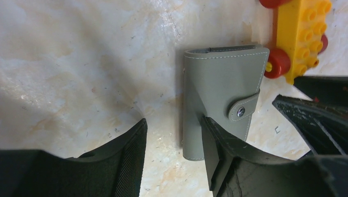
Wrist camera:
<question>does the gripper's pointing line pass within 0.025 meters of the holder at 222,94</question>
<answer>nope</answer>
